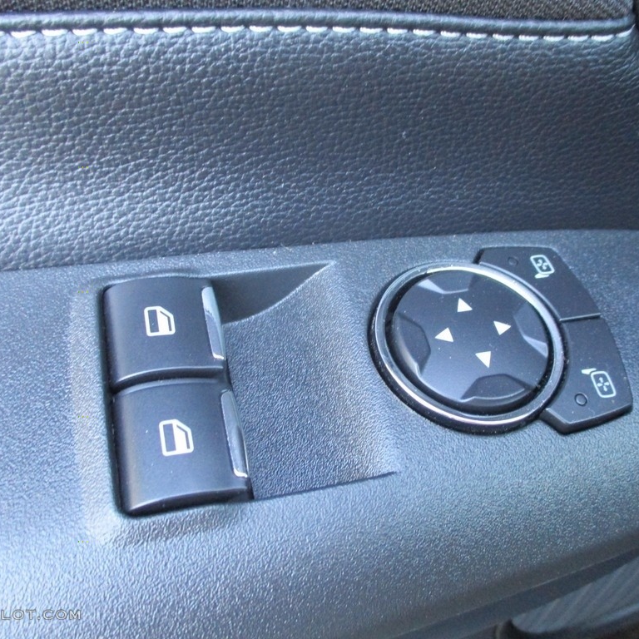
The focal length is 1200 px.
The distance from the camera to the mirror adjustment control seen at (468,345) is 26.6 centimeters.
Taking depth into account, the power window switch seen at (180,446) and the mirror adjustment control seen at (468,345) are 6.9 centimeters apart.
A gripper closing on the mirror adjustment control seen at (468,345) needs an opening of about 4.3 centimeters.
